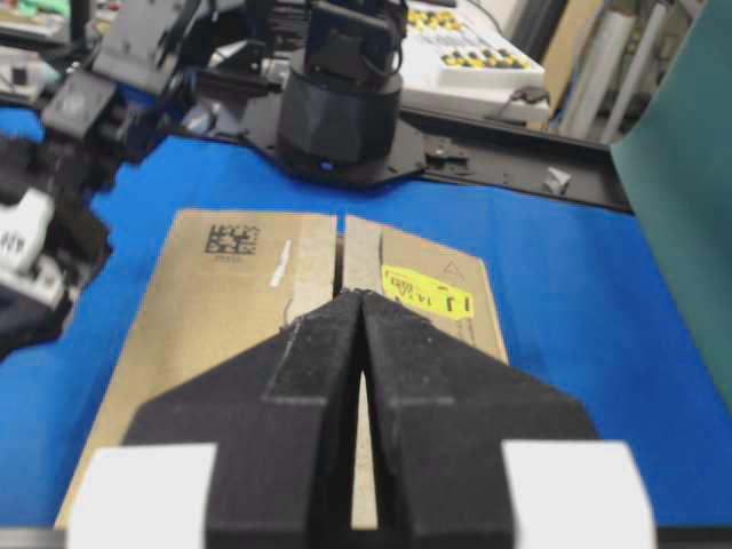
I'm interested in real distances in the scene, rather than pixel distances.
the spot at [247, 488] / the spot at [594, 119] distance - 273.0 cm
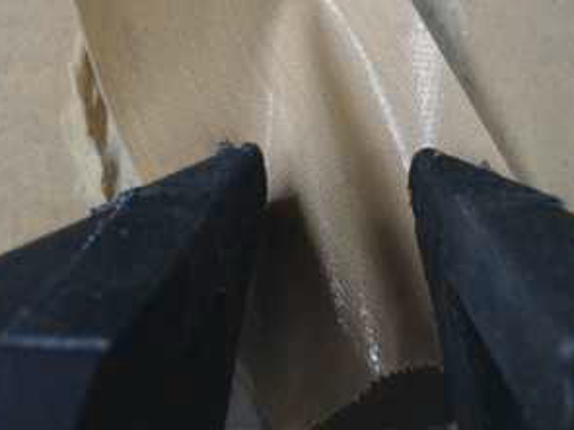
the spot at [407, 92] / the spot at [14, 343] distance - 8.2 cm
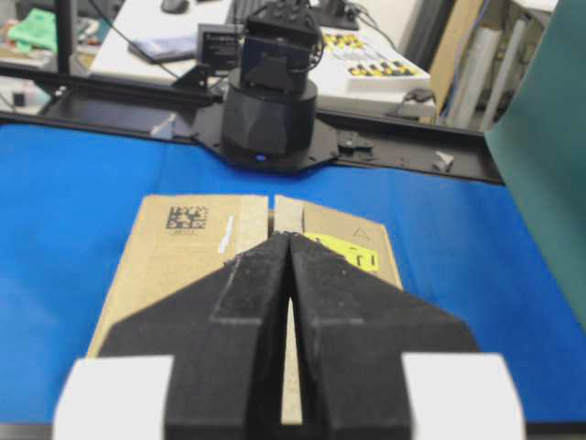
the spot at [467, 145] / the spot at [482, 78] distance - 171.1 cm
